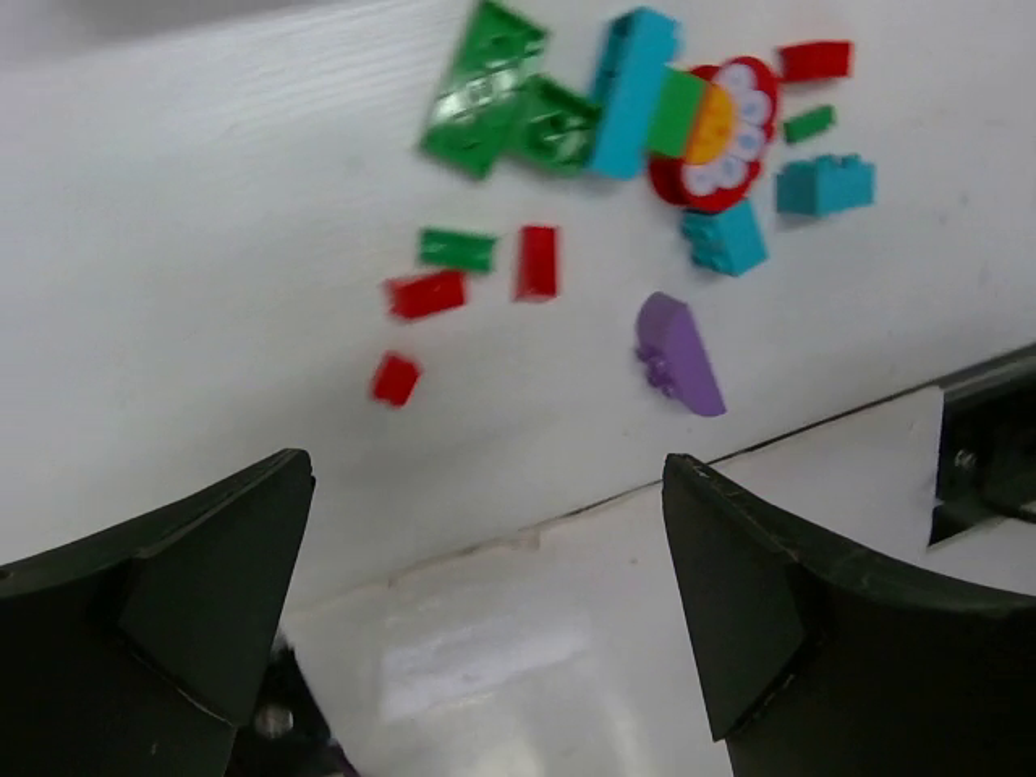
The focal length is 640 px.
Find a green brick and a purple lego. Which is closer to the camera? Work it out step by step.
Green brick: pixel (682, 97), depth ≈ 26.1 cm
Purple lego: pixel (670, 348), depth ≈ 30.0 cm
Compare the depths: 26.1 < 30.0
Answer: green brick
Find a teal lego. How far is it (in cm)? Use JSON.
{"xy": [641, 41], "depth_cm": 24.8}
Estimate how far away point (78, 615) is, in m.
0.07
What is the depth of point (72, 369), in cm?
26.6
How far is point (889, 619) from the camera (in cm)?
6.0
